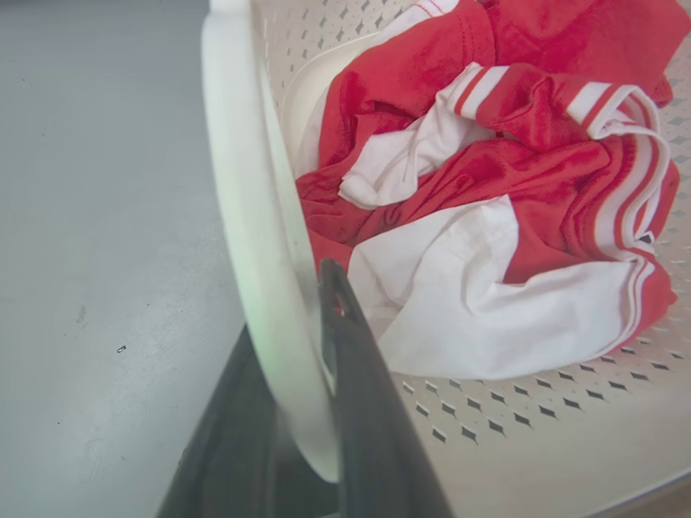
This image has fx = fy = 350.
camera range to point <110, 138> (mm): 365
point <49, 399> range from camera (mm): 354
point <32, 345> z distance from camera (mm): 353
distance from camera to point <71, 436> (mm): 341
estimated depth of point <6, 93> (mm): 337
